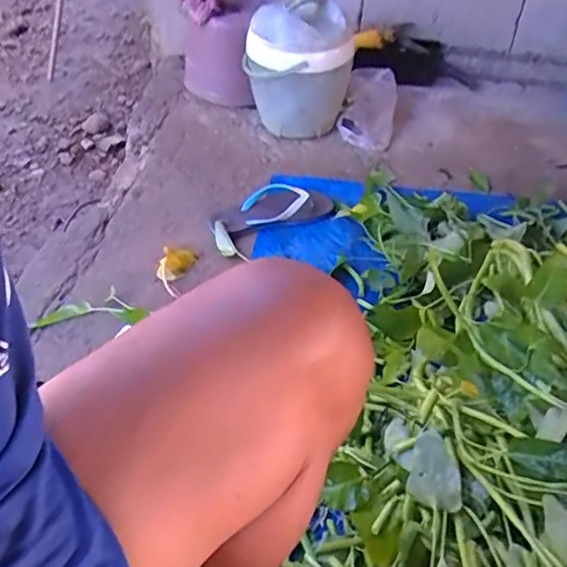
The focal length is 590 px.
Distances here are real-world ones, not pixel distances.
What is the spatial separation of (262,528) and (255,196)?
852 millimetres

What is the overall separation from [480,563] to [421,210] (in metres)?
0.708

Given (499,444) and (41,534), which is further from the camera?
(499,444)

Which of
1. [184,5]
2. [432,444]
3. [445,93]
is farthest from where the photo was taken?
[445,93]

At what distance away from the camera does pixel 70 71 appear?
2138mm

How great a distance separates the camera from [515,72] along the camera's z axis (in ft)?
4.947

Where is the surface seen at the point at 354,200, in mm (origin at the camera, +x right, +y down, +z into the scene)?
(143, -165, 1180)

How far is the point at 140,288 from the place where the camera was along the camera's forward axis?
3.304ft

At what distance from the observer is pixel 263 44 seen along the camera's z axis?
3.927 ft

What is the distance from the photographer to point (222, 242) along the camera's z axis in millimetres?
1096

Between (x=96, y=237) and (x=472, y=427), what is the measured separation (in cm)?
77.4

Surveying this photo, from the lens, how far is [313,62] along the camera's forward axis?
1.180 metres

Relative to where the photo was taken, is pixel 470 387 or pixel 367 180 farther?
pixel 367 180

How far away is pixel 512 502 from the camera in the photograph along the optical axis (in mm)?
606

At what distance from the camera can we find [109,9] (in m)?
2.372

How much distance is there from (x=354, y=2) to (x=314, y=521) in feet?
3.637

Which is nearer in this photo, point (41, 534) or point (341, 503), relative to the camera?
point (41, 534)

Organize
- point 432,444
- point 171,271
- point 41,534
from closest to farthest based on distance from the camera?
1. point 41,534
2. point 432,444
3. point 171,271

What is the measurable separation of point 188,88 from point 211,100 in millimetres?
79

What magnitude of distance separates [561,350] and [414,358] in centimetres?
24.4

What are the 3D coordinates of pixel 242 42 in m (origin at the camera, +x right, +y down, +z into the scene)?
(-0.087, -0.513, 1.256)

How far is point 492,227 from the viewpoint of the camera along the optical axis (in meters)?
1.153

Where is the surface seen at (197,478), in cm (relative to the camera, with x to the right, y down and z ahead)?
(-4.9, 11.1, 33.7)
